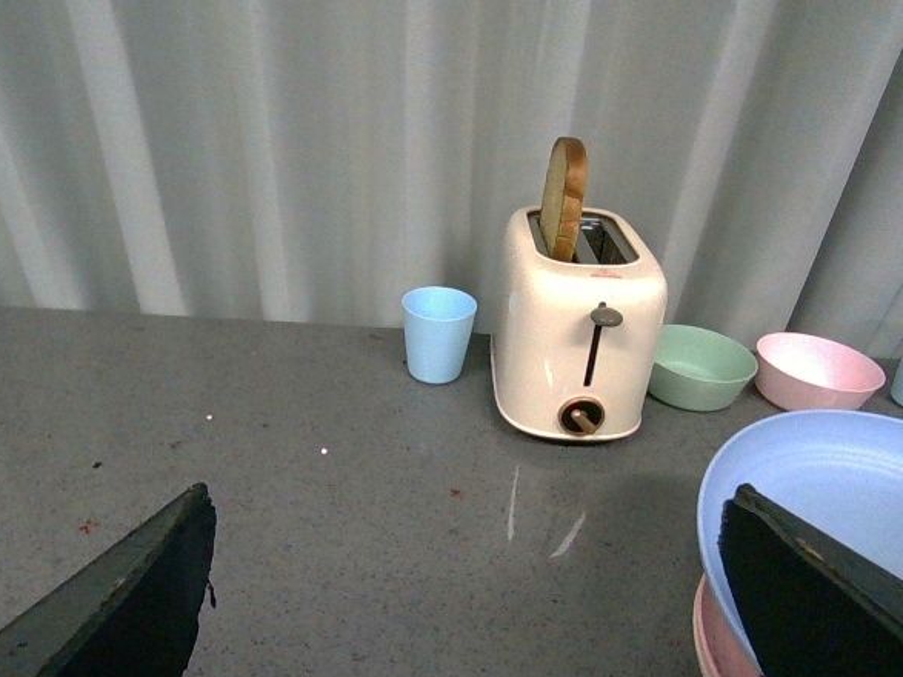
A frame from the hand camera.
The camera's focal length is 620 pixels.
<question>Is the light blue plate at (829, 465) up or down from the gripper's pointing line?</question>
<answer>down</answer>
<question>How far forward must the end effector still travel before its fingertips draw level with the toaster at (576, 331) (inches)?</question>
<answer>15.0 inches</answer>
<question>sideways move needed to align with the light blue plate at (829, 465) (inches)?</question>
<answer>right 9.7 inches</answer>
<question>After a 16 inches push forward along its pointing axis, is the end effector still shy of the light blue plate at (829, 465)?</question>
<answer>no</answer>
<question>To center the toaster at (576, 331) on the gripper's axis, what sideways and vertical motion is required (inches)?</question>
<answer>right 5.1 inches, then down 6.0 inches</answer>
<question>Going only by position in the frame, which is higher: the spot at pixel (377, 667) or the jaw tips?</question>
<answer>the jaw tips</answer>
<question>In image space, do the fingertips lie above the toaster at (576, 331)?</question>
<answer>no</answer>
